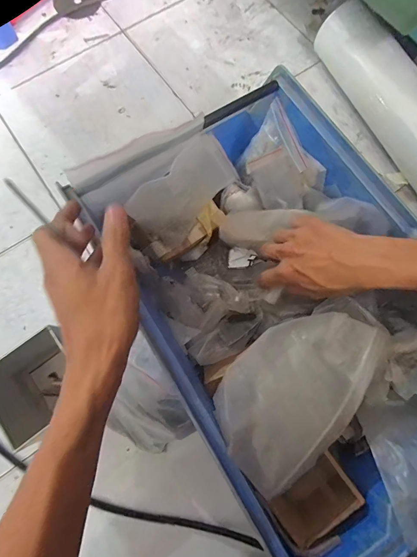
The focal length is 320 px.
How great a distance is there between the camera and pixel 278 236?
15.79 inches

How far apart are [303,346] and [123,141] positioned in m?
0.493

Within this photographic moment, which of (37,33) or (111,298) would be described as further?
(37,33)

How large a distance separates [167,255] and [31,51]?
1.924 ft

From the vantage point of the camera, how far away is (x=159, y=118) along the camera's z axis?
61.5 centimetres

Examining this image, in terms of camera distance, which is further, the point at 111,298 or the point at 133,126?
the point at 133,126

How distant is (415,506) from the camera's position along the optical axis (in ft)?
0.916

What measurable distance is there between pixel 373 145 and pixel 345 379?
0.472m

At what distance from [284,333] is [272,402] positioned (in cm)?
7.1

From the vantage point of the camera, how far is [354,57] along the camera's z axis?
0.550 meters

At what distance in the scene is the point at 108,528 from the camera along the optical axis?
0.441 meters

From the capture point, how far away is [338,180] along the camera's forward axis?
15.53 inches

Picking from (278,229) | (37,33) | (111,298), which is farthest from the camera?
(37,33)

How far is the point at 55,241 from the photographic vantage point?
0.242m

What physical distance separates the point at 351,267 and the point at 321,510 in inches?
9.88

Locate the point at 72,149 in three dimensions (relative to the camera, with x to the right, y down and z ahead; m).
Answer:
(-0.256, -0.243, 0.592)

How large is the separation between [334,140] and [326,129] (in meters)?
0.016

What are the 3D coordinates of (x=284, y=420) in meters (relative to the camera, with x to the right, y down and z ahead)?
(0.072, 0.134, 0.307)

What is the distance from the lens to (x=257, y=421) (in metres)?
0.304

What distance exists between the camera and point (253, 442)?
297 mm

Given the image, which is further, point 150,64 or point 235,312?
point 150,64

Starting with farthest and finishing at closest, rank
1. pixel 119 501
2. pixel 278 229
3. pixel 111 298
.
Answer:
pixel 119 501 > pixel 278 229 > pixel 111 298

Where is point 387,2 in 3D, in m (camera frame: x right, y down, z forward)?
(0.255, -0.392, 0.446)
